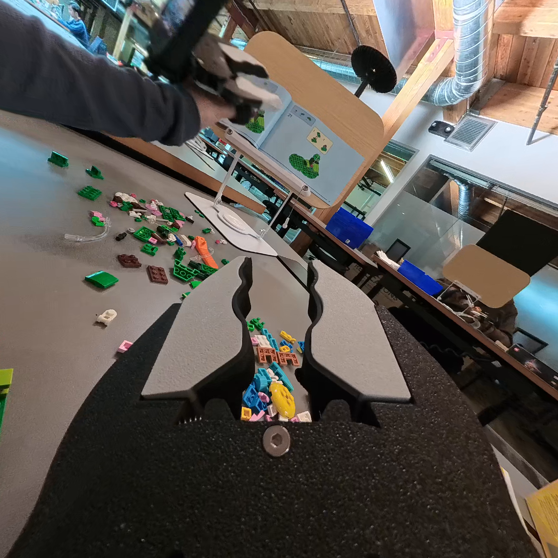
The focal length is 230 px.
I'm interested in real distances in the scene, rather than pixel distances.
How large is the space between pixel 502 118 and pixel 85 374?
4.634 m

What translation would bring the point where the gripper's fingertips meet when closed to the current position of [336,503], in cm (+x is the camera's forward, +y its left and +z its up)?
(-10.2, -1.0, -5.0)

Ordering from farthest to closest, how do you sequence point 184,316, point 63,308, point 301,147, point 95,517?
1. point 301,147
2. point 63,308
3. point 184,316
4. point 95,517

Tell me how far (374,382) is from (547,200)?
414.3cm

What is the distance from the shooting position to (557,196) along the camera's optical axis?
267.8 centimetres

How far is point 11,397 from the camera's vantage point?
11.2cm

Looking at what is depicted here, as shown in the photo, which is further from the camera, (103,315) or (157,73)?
(157,73)

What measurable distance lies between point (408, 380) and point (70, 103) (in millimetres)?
372

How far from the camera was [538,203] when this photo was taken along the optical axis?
2789mm

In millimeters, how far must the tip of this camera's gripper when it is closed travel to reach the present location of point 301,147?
443

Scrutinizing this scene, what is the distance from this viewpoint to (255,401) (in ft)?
0.613

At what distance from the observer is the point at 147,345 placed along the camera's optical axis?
0.074 meters

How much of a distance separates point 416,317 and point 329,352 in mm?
1840

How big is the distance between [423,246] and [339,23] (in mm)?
4031

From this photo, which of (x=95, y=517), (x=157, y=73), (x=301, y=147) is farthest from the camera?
(x=301, y=147)

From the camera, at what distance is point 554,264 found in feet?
9.019

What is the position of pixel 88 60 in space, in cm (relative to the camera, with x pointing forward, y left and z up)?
(23.9, 19.5, 22.4)

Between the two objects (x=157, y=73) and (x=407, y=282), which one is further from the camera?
(x=407, y=282)

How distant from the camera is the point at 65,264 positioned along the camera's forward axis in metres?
0.192

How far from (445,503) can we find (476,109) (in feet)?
15.457

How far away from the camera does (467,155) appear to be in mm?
3219

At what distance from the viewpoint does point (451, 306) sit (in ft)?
5.189

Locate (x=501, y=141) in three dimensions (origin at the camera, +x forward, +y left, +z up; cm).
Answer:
(301.0, -286.4, 176.9)

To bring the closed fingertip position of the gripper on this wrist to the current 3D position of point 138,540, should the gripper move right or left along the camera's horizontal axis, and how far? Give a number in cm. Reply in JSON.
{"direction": "left", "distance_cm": 2.3}

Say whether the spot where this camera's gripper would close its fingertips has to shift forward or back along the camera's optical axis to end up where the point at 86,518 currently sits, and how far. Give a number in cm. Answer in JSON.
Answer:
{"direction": "back", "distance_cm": 10.4}

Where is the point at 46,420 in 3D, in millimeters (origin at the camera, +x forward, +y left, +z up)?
(113, 112, -68)

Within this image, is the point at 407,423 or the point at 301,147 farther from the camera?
the point at 301,147
